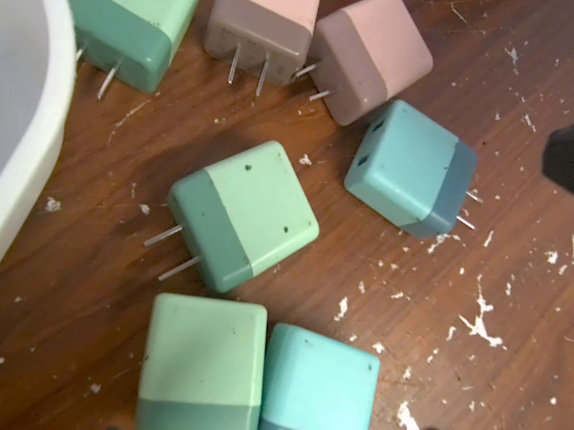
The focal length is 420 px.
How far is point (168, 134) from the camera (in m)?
0.177
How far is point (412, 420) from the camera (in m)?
0.191
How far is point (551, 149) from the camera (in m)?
0.132
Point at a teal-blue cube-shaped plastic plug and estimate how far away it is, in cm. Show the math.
Location: (316, 395)
Opposite edges: (261, 406), (370, 423)
Size in the image = sqrt((370 - 261)^2 + (423 - 406)^2) = 110 px
Physical size ≈ 4.2 cm
Distance = focal length * physical size / size in the image = 420 * 4.2 / 110 = 16.0 cm
